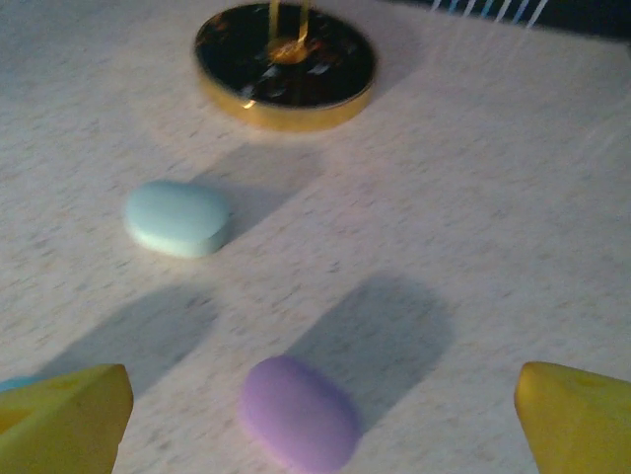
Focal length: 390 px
closest to cam between the surface at 203,35 and the surface at 524,269? Answer: The surface at 524,269.
When you look at this photo, can you tell me which of the two, the surface at 595,104 or the surface at 82,211, is positioned farther away from the camera that took it? Answer: The surface at 595,104.
dist the surface at 326,52 to the surface at 595,104? Answer: Around 26.6 centimeters.
What's the camera depth reading for the surface at 410,41? Answer: Around 38.9 centimeters.
Camera distance of the surface at 326,52? Answer: Around 32.6 centimeters.
Measure the surface at 203,35 to the surface at 410,41, straight line. Answer: Around 20.4 centimeters.
